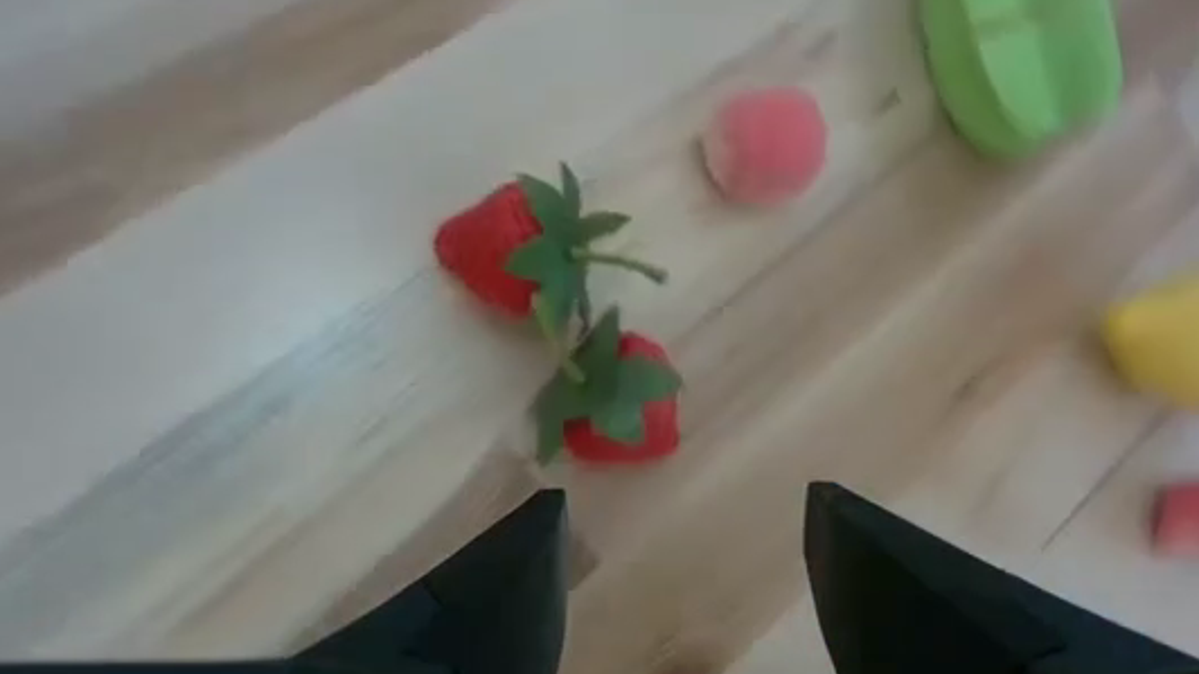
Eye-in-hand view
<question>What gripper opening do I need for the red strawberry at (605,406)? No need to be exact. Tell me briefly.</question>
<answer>That'd be about 3 cm.</answer>
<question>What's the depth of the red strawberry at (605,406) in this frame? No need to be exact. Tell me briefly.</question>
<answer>That's 16 cm.</answer>
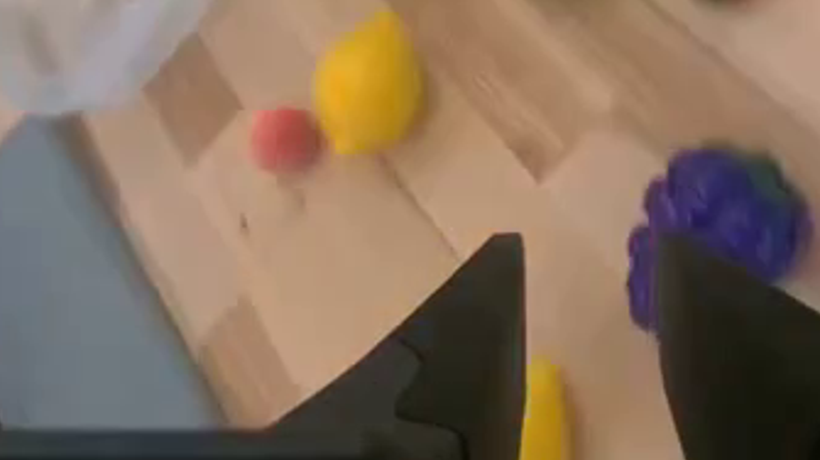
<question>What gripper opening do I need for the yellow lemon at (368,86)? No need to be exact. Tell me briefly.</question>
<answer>That'd be about 4 cm.</answer>
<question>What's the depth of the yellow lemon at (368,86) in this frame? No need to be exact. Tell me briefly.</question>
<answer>That's 31 cm.</answer>
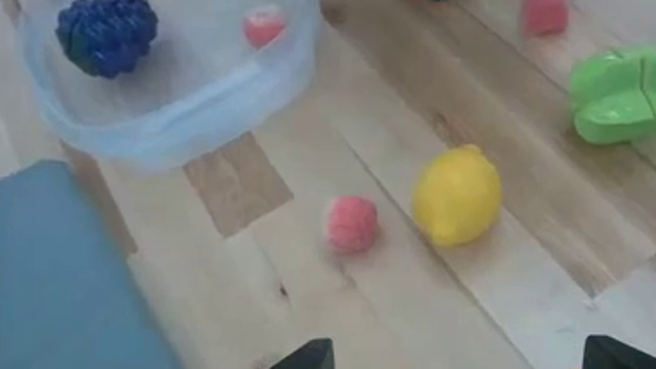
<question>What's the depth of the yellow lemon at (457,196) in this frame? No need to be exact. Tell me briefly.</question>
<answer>That's 26 cm.</answer>
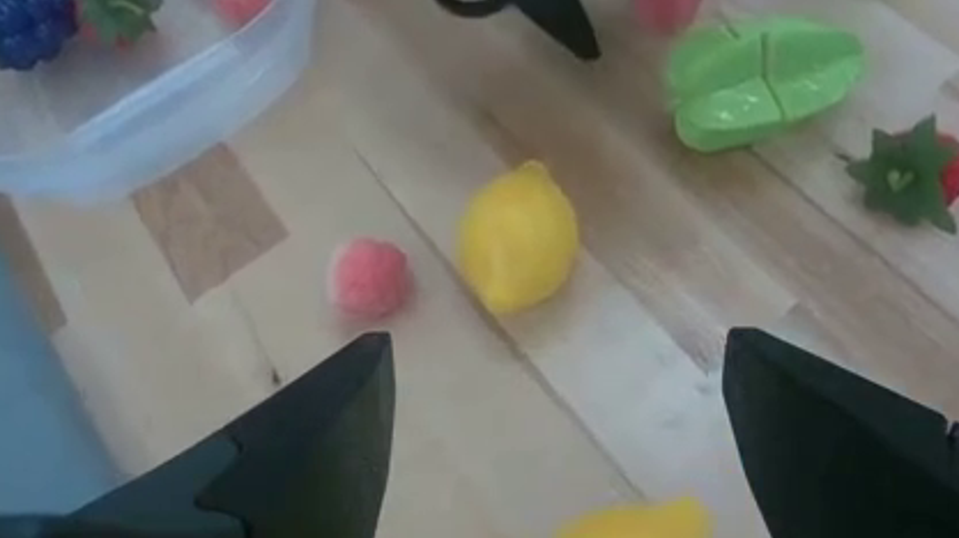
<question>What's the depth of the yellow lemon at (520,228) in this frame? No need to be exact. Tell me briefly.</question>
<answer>That's 25 cm.</answer>
